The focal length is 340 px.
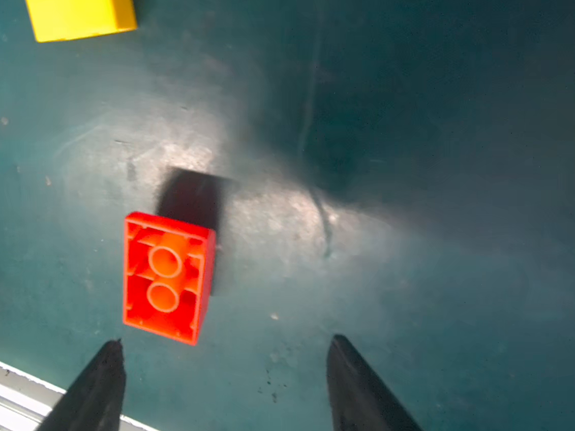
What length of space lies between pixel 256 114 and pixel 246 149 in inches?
0.52

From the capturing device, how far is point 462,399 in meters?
0.17

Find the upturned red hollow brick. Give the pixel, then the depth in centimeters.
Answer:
(168, 276), 12.7 centimeters

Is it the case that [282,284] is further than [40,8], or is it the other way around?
[282,284]

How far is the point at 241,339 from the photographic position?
0.17m

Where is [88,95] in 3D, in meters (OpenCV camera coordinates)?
(-0.080, -0.045, 0.120)

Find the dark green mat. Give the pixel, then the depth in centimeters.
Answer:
[181, 156], 13.0 centimeters

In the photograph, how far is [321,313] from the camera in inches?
6.27

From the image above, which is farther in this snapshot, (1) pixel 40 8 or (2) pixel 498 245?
(2) pixel 498 245

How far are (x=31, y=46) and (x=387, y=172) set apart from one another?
144 millimetres

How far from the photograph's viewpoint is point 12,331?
0.18m

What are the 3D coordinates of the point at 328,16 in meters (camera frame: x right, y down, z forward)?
(0.013, -0.060, 0.108)

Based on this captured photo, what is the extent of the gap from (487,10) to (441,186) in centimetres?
5.3

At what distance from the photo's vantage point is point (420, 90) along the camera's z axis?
4.66 inches

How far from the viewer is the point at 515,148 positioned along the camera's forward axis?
0.13m

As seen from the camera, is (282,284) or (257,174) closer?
(257,174)

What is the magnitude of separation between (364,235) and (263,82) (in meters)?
0.07

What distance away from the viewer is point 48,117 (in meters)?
0.12

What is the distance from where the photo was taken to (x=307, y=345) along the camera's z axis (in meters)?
0.17
